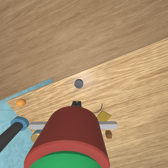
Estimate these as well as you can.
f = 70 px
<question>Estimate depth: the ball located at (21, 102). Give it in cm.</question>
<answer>32.6 cm.</answer>
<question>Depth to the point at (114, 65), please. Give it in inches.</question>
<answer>12.2 in.</answer>
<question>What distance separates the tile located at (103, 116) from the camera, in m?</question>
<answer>0.390 m.</answer>
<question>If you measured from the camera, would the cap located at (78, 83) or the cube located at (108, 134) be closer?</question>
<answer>The cap.</answer>
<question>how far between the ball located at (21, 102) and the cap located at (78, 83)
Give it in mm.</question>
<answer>296 mm.</answer>
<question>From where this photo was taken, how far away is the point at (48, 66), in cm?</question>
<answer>107.0 cm.</answer>
